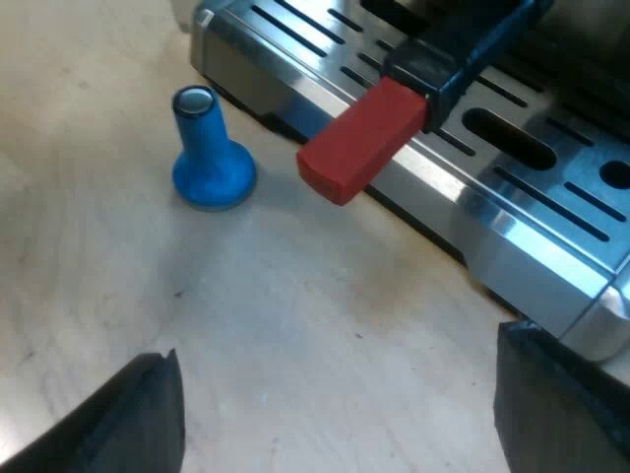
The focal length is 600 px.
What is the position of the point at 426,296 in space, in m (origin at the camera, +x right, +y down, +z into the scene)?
(0.058, 0.028, 0.340)

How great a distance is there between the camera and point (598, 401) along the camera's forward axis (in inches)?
3.14

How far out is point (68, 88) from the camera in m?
0.430

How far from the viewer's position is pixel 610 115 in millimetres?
333

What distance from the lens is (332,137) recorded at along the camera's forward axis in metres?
0.202

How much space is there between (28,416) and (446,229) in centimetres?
23.6

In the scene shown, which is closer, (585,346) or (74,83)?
(585,346)

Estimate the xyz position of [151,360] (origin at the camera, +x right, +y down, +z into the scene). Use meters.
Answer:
(-0.030, 0.019, 0.104)

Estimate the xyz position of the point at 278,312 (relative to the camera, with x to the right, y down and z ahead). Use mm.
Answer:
(-26, 37, 336)

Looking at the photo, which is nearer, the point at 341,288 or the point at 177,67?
the point at 341,288

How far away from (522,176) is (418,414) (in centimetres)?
13.3

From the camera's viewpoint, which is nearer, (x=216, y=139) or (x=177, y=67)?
(x=216, y=139)

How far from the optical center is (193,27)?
39.6cm

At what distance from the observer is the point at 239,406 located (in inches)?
12.14

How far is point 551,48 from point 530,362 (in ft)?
1.026

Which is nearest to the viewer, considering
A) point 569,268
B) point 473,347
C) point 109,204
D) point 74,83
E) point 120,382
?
point 120,382

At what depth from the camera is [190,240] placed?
361 millimetres

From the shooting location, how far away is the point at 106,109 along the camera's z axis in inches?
16.46

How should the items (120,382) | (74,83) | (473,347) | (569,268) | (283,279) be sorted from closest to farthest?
(120,382), (569,268), (473,347), (283,279), (74,83)

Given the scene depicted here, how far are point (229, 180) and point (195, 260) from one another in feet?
0.171

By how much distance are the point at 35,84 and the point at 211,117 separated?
18.6 cm

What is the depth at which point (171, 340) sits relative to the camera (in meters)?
0.328

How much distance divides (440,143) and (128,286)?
0.631 feet
